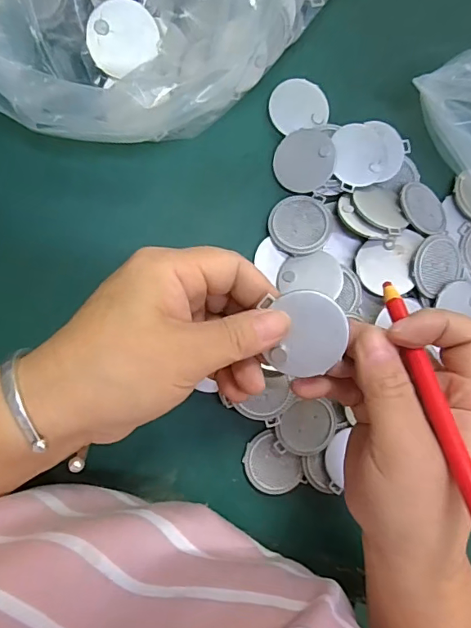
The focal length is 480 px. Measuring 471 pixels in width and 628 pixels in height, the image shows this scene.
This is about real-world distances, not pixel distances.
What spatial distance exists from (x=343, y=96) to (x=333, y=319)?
0.191 metres

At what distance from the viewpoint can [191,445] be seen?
1.010 ft

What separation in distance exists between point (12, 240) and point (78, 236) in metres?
0.040

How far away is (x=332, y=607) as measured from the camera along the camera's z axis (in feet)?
0.722

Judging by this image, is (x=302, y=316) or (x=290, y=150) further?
(x=290, y=150)

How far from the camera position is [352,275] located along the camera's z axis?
30.8cm

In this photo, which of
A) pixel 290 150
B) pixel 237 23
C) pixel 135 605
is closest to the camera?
pixel 135 605

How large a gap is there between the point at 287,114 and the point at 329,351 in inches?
7.10

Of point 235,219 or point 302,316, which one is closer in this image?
point 302,316

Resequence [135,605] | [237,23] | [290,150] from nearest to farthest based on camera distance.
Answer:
[135,605]
[237,23]
[290,150]

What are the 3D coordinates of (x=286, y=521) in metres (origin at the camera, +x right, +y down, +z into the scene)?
(0.034, 0.137, 0.314)

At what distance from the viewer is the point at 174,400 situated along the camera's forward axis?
0.624ft

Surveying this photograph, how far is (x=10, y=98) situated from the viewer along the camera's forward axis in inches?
9.97

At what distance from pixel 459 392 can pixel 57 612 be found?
181 mm

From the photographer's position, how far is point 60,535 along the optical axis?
195 mm

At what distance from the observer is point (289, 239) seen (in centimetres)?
31.3

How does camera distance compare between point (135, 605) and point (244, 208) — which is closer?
point (135, 605)

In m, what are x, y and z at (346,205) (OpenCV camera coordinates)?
(0.072, -0.071, 0.311)

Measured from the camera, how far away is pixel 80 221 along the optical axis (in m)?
0.307

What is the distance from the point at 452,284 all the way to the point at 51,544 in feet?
0.879

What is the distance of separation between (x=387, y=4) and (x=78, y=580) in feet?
1.316

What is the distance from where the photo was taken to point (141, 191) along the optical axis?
12.19 inches

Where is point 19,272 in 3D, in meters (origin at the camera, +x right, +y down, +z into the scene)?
(-0.138, -0.026, 0.304)
